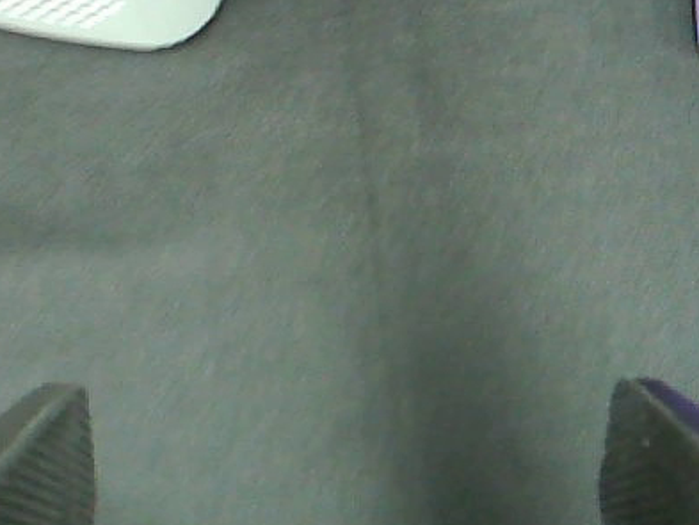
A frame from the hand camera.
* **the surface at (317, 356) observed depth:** 45.5 cm
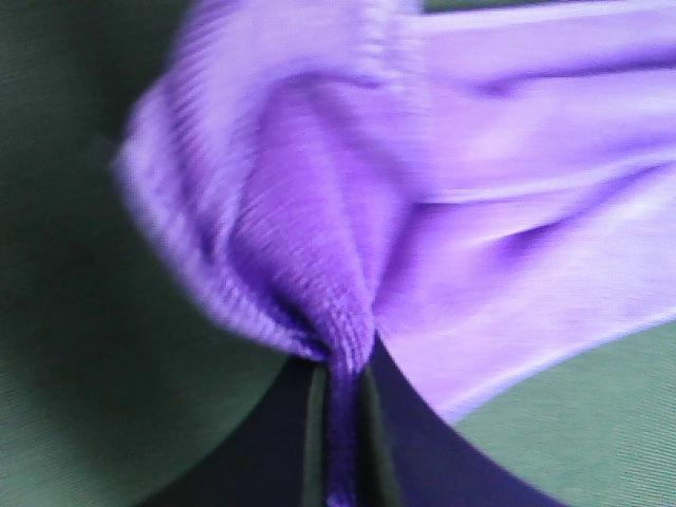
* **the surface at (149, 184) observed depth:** 16.3 cm
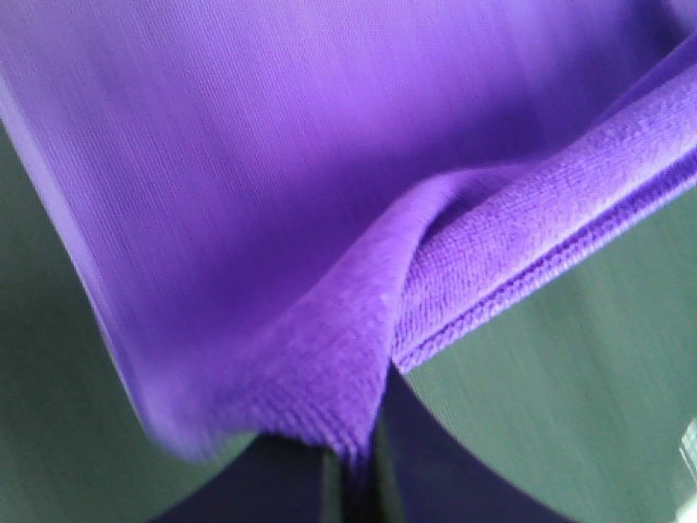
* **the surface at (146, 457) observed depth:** 19.5 cm
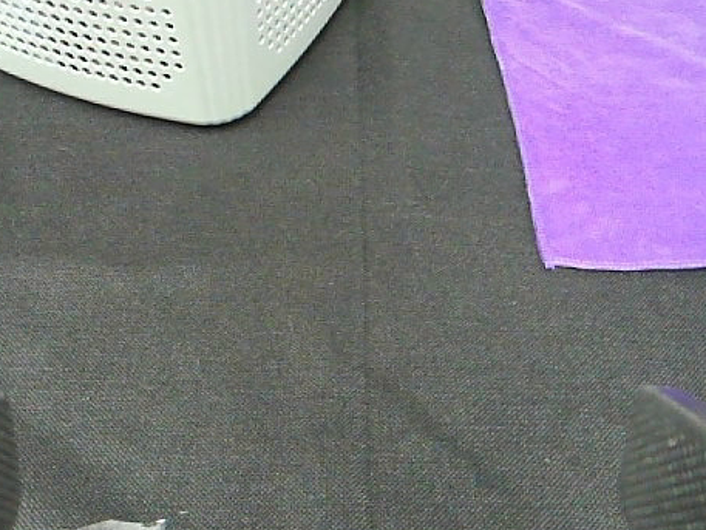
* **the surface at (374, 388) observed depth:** 41.0 cm
